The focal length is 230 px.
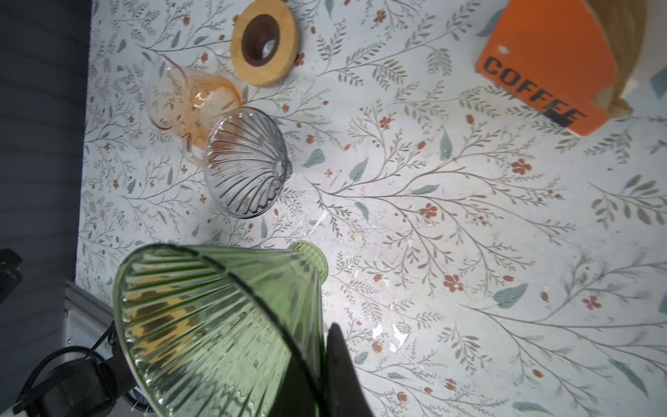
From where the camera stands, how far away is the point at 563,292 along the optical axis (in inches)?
8.54

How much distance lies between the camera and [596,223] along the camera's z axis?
0.679 ft

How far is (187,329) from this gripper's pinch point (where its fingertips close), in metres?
0.06

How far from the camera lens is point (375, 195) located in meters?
0.28

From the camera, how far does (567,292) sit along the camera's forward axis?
0.22m

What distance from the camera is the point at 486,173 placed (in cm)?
23.6

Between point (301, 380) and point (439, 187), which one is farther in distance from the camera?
point (439, 187)

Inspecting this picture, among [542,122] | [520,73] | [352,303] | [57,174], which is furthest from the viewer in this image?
[57,174]

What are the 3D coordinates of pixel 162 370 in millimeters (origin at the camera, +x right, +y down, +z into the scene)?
(-72, 71, 105)

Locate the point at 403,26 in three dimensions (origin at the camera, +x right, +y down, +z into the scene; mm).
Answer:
(92, -185, 261)

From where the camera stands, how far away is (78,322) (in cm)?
54.4

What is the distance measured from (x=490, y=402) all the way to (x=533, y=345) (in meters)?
0.07

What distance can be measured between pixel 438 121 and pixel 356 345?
266mm

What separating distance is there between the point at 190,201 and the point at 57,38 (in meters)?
0.44

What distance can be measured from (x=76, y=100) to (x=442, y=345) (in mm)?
798

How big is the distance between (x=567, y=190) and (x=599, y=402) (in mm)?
179

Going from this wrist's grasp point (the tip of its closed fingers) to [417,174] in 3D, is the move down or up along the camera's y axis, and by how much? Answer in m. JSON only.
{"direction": "up", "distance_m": 0.081}

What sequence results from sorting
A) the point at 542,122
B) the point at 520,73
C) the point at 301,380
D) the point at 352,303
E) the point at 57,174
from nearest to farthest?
1. the point at 301,380
2. the point at 520,73
3. the point at 542,122
4. the point at 352,303
5. the point at 57,174

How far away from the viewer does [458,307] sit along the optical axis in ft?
0.82

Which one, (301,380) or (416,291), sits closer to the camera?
(301,380)

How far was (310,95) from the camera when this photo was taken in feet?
1.00

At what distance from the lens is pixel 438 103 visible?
0.823ft

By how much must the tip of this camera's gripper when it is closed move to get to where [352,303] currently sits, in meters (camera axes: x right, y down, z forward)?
(0.040, 0.068, 0.200)

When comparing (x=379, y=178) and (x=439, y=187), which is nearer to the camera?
(x=439, y=187)

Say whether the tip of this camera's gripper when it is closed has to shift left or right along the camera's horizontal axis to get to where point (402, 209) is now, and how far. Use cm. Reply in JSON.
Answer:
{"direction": "right", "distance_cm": 9.4}

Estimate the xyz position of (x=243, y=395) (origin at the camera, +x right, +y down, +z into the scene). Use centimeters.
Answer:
(-3.9, 8.9, 11.5)
